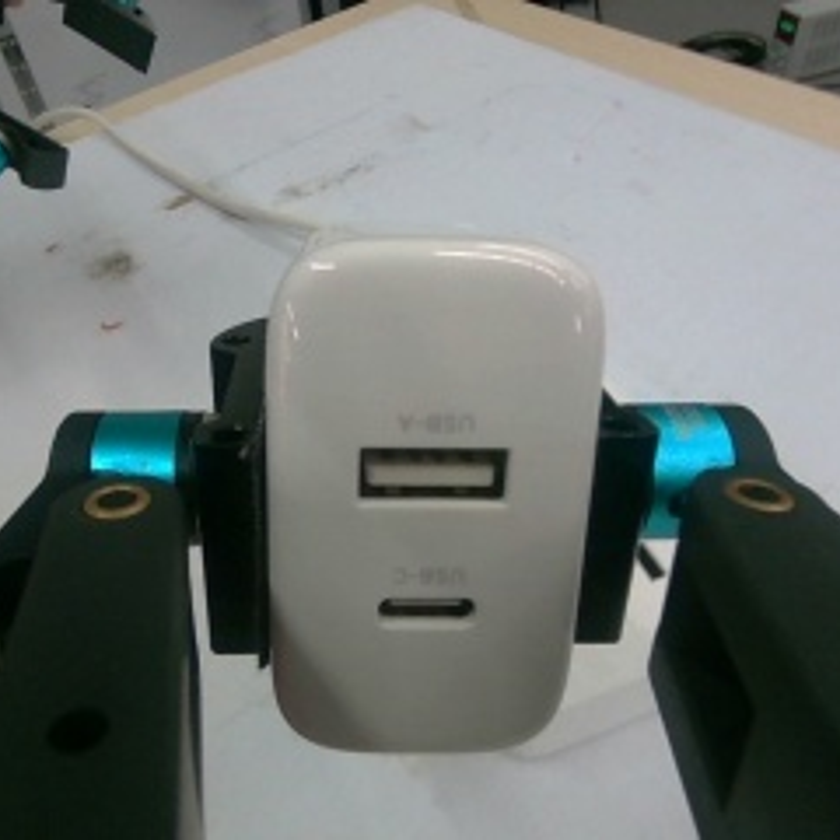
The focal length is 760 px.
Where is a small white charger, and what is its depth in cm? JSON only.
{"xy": [439, 334], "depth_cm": 7.9}
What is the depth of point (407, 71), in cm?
53.7
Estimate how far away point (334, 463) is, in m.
0.08
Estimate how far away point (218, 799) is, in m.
0.22
